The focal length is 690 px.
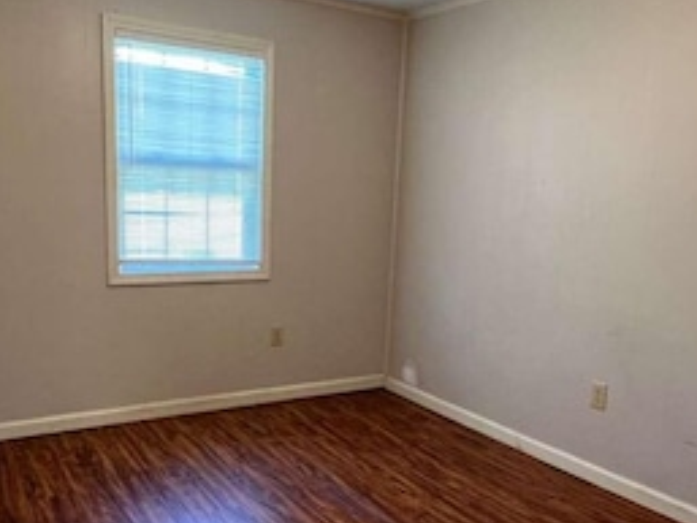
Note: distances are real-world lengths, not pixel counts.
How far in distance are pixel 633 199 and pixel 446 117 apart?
4.46ft

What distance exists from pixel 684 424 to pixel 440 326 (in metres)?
1.60

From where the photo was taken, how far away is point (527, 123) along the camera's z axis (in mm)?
3625

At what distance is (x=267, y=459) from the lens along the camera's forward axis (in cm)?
335

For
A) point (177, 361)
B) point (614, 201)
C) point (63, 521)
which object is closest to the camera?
point (63, 521)

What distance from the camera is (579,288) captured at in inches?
132

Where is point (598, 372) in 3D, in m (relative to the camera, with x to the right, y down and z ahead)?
(1.17, 0.54, 3.25)

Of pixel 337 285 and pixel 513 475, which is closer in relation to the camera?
pixel 513 475

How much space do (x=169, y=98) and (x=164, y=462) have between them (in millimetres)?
1898

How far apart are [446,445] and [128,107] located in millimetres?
2435

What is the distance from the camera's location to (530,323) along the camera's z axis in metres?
3.61

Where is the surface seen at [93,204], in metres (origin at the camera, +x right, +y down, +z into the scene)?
(-1.31, -0.27, 3.57)

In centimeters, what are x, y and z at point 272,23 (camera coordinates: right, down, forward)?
(-43, -130, 402)

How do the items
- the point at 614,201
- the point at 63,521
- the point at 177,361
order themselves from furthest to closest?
the point at 177,361
the point at 614,201
the point at 63,521

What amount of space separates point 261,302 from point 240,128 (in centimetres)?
101

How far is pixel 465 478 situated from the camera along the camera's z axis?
3.23m

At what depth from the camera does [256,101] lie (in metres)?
4.04

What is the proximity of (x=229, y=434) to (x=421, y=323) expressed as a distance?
141cm

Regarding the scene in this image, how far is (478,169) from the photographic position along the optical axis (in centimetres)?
392

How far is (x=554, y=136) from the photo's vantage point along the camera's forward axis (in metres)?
3.48

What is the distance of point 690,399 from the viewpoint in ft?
9.40

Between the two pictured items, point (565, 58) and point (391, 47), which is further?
point (391, 47)

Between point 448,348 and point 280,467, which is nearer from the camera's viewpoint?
point 280,467
